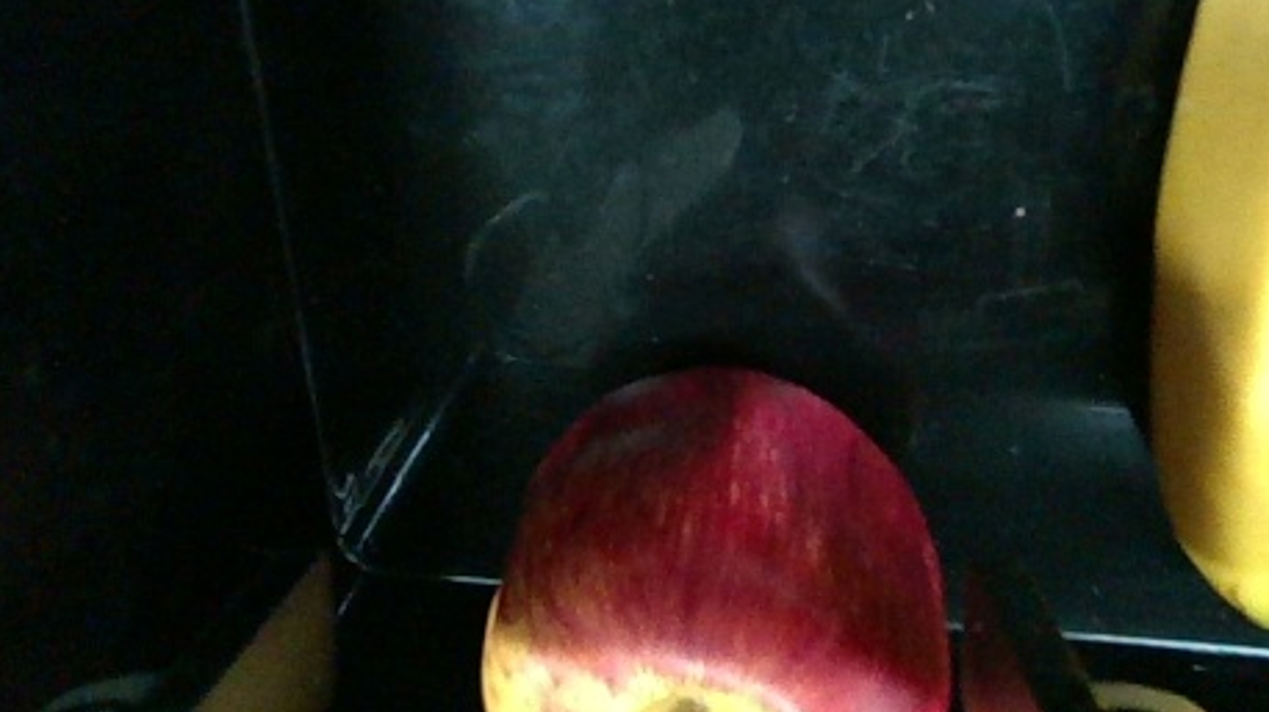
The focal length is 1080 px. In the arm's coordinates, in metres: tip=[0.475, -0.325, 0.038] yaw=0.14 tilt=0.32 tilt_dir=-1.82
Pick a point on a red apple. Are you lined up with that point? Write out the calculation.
Red apple: pixel (713, 627)
Going straight down, the gripper lands at: (648, 614)
Error right in the picture ≈ 0.013 m
Error up in the picture ≈ 0.018 m
Picture right, in the arm's axes = (cos(yaw), sin(yaw)) = (cos(0.14), sin(0.14)) = (0.990, 0.140)
Picture up, in the arm's axes = (-sin(yaw), cos(yaw)) = (-0.140, 0.990)
Move = error right * picture right + error up * picture up = 0.013 * (0.990, 0.140) + 0.018 * (-0.140, 0.990) = (0.010, 0.020) m
New position = tip + move = (0.475, -0.325) + (0.010, 0.020) = (0.485, -0.305) m
Distance to move = sqrt(0.010^2 + 0.020^2) = 0.022 m
Lined up (within 0.02 m)? 0.022 >= 0.02, so no
